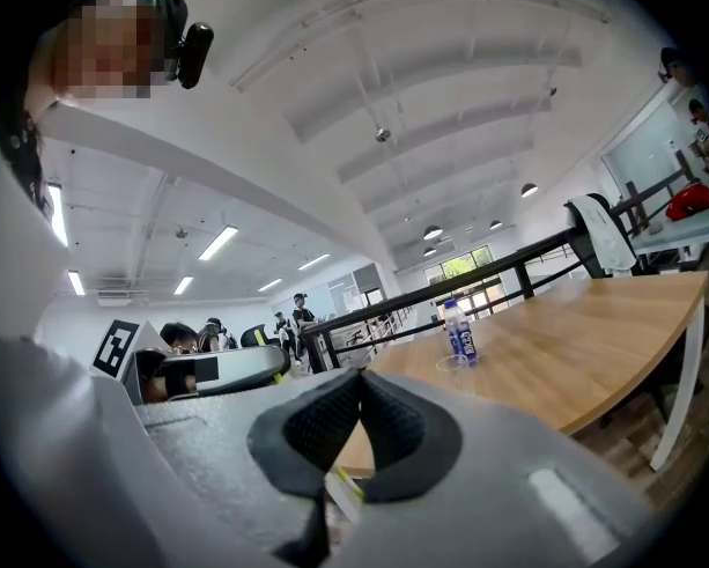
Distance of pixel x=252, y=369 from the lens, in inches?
4.7 inches
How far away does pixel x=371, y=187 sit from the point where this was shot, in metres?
4.184 metres
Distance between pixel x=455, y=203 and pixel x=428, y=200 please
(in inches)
52.2 inches
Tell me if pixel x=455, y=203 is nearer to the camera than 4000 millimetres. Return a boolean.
false
